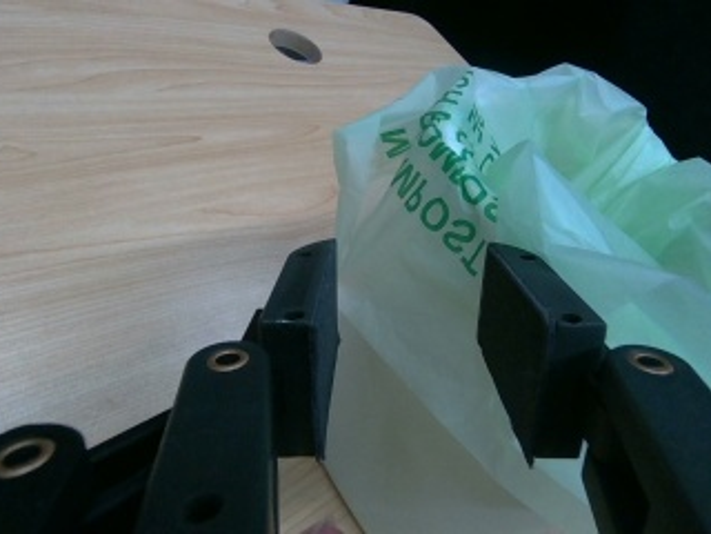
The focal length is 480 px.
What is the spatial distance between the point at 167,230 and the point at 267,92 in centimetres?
16.3

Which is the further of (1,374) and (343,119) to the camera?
(343,119)

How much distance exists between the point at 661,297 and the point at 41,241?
245 mm

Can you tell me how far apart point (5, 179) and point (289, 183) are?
0.500 ft

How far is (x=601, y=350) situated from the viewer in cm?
7.3

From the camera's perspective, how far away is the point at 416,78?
493 millimetres

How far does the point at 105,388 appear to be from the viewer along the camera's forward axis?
19.8cm

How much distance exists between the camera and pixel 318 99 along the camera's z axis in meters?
0.394

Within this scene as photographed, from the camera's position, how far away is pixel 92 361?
20.2 cm

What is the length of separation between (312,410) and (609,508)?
46 mm

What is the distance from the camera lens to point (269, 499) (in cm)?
5.0

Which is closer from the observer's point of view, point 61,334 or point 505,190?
point 505,190

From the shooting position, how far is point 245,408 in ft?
0.201

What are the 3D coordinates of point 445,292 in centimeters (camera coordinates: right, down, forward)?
(2.4, 0.7, 12.8)

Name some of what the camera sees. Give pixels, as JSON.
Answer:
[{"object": "bin wall", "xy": [396, 443]}]

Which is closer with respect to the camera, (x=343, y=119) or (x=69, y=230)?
(x=69, y=230)

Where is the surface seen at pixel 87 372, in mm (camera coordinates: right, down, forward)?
(-110, 43, 199)

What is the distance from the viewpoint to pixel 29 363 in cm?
19.2
